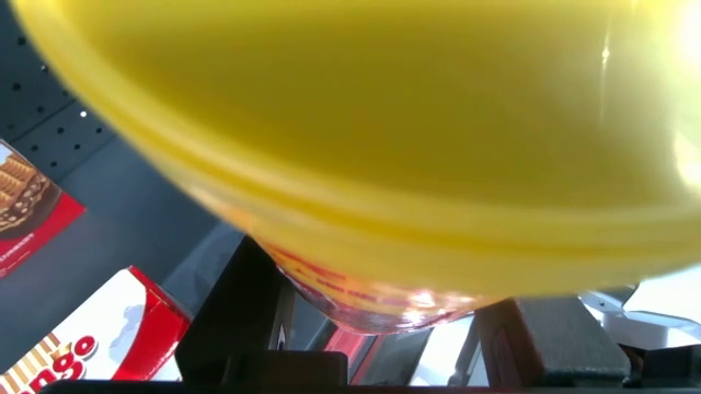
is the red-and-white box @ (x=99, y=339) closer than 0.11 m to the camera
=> no
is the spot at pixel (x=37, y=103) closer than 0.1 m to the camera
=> no
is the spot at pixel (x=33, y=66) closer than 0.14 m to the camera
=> no
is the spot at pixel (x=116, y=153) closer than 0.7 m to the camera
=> yes
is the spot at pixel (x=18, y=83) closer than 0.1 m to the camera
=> no
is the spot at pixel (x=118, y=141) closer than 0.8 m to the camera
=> yes
